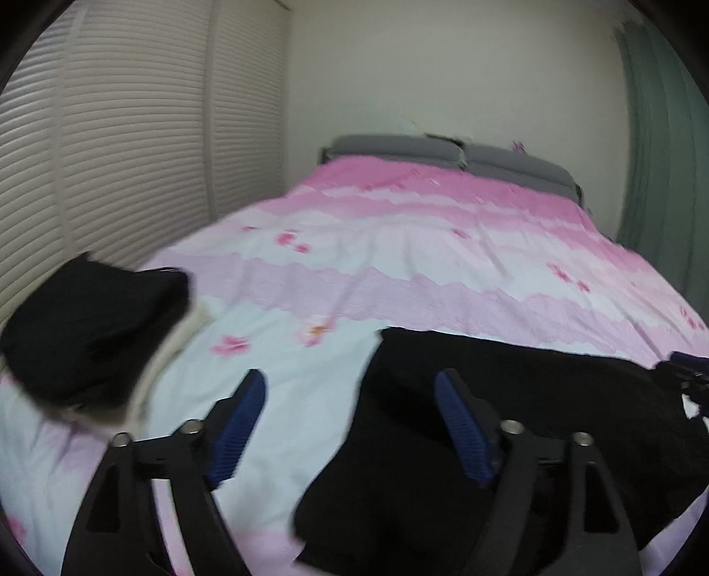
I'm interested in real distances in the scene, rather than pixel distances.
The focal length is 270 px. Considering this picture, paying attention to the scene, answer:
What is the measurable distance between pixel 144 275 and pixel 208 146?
1.299 m

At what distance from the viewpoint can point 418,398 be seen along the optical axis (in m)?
0.231

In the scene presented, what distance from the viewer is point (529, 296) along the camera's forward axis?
37.8 cm

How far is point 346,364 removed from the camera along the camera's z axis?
295 millimetres

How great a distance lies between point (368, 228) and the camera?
60.3 centimetres

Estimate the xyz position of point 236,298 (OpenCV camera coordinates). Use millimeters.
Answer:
(-182, -3, 408)

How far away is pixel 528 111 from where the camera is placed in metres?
1.346

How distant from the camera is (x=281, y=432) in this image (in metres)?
0.227

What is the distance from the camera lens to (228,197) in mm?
1490

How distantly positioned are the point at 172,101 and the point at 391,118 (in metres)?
1.503

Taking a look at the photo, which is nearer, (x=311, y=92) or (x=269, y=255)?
(x=269, y=255)

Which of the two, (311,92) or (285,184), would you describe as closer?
(311,92)

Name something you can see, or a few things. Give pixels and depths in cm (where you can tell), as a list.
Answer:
- green curtain (656,155)
- pink floral duvet (421,248): 50.6 cm
- black pants (523,399): 21.7 cm

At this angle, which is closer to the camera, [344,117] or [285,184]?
[344,117]

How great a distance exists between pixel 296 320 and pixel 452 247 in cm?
34.6

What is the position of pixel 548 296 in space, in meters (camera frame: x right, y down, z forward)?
(0.333, -0.008, 0.371)

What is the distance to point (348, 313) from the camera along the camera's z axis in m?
0.375

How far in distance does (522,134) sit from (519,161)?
14.24 inches
